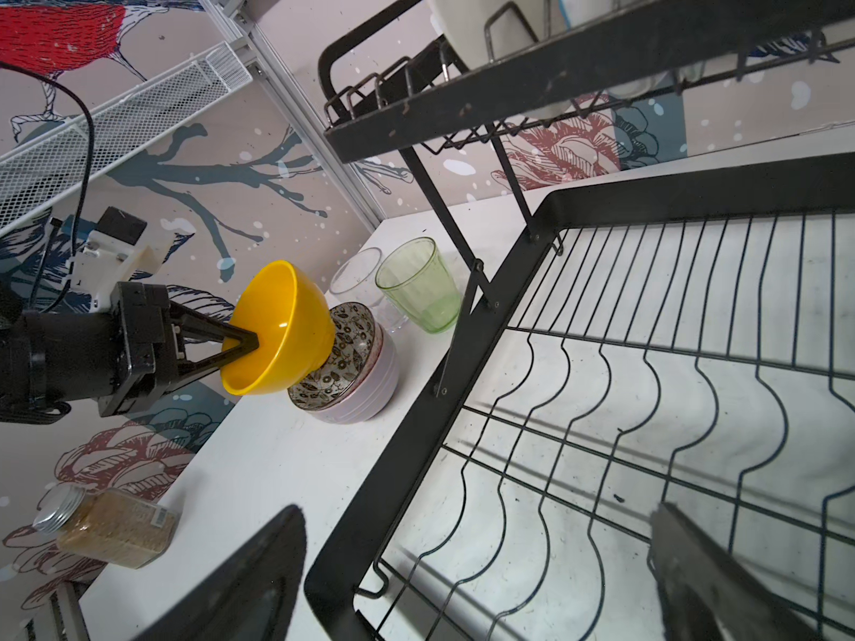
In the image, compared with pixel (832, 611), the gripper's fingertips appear higher.
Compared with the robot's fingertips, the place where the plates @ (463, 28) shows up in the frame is higher.
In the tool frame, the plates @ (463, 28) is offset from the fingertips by 4 millimeters left, 116 millimeters up and 101 millimeters forward.
